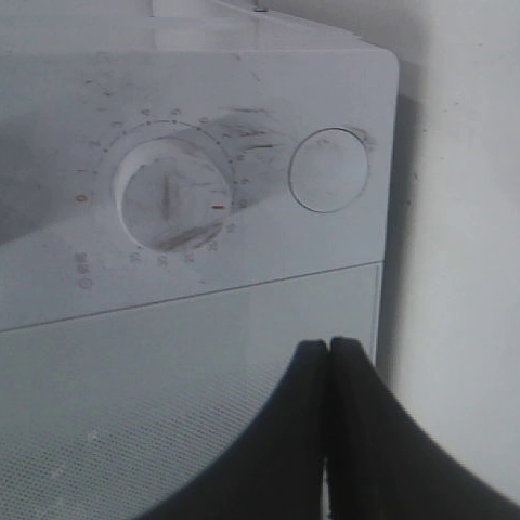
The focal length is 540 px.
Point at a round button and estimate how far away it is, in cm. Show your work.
Pixel: (328, 169)
Edge pixels: (328, 128), (328, 212)
Size in pixels = 212 - 128 = 84 px
Physical size ≈ 3.5 cm
Distance = focal length × physical size / size in pixels = 540 × 3.5 / 84 = 22.5 cm
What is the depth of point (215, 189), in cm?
18.2
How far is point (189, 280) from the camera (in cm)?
21.1
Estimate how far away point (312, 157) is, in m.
0.210
